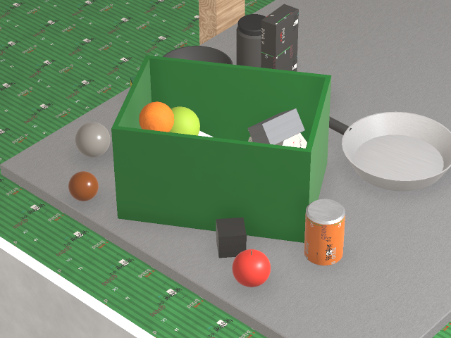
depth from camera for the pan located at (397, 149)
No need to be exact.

approximately 2.9 meters

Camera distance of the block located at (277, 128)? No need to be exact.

approximately 2.7 meters

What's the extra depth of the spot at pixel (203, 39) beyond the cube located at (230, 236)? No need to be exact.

approximately 1.6 meters

